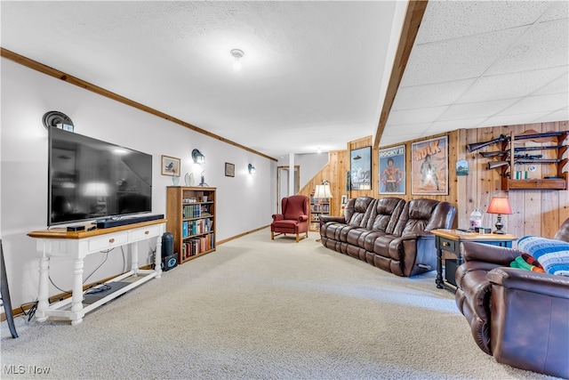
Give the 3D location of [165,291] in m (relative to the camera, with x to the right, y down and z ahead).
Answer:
(-1.36, 1.16, 2.78)

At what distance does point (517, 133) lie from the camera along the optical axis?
10.6 feet

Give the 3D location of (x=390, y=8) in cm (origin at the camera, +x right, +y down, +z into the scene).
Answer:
(70, -120, 161)

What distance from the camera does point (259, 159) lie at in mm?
7477

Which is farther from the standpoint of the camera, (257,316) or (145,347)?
(257,316)

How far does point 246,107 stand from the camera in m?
3.53

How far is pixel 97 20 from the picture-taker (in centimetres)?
176

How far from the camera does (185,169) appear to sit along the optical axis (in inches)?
172

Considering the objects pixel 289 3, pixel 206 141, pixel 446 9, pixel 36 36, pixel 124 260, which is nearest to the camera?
pixel 446 9

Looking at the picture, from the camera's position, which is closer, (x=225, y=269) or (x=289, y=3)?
(x=289, y=3)

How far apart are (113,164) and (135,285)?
4.51 feet

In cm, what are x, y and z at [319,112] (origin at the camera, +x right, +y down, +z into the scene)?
(55, -121, 378)

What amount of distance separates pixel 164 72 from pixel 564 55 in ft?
10.8

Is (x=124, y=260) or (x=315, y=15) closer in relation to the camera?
(x=315, y=15)

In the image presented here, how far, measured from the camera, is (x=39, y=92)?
2.39m

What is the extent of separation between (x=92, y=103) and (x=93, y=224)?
4.82 ft

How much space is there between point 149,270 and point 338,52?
370 centimetres

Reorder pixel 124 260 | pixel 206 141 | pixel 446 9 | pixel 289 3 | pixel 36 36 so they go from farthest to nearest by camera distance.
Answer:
pixel 206 141
pixel 124 260
pixel 36 36
pixel 289 3
pixel 446 9

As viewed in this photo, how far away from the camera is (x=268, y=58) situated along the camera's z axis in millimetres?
2227

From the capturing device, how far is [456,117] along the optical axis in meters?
2.98

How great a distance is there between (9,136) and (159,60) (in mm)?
1507

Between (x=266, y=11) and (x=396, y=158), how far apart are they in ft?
12.6

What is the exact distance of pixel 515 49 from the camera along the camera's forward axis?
5.23 ft
